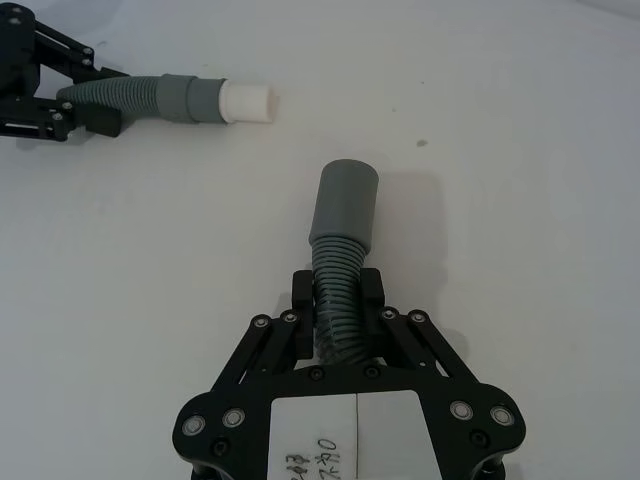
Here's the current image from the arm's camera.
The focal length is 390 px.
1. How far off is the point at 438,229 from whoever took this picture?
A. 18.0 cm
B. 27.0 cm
A. 18.0 cm
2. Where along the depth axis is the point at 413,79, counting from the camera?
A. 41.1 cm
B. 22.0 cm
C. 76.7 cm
B. 22.0 cm
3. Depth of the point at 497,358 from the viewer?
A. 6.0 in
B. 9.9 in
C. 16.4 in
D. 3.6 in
A. 6.0 in
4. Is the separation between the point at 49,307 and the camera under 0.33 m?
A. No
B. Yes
B. Yes
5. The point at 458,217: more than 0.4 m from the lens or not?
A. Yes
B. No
B. No
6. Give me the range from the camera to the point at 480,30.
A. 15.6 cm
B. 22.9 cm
B. 22.9 cm
